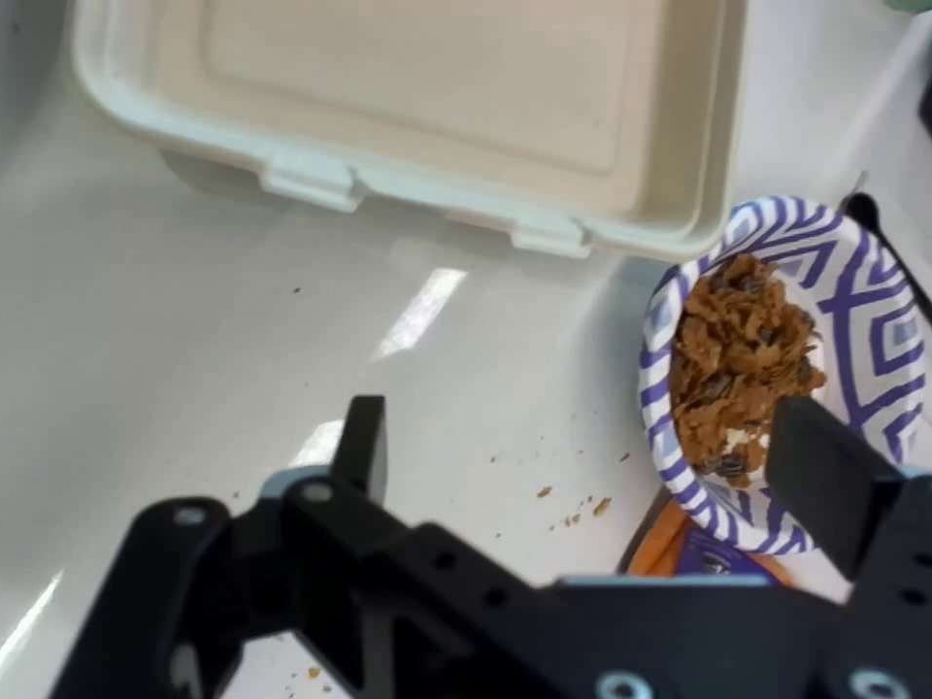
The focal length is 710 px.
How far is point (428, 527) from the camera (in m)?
0.099
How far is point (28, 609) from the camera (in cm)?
23.8
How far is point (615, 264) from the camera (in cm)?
30.9
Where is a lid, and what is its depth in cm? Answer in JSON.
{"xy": [533, 115], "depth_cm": 29.1}
